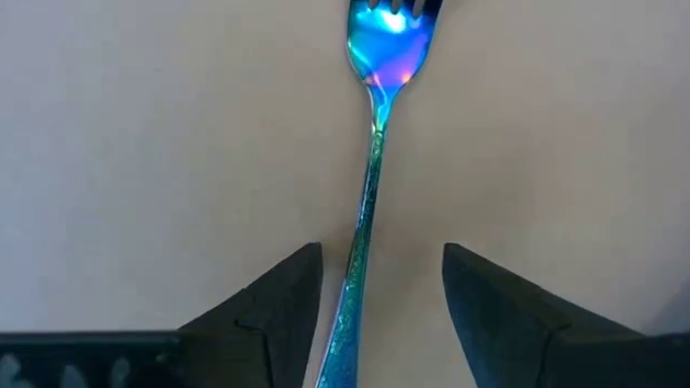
i need the depth for the fork at pixel <369, 182>
[m] Return JSON.

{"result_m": 0.090}

Which is more close to camera, point <97, 141> or point <396, 251>? Return JSON.

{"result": "point <97, 141>"}

From the camera, how far is point <628, 182> (m)? Return JSON.

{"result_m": 0.103}

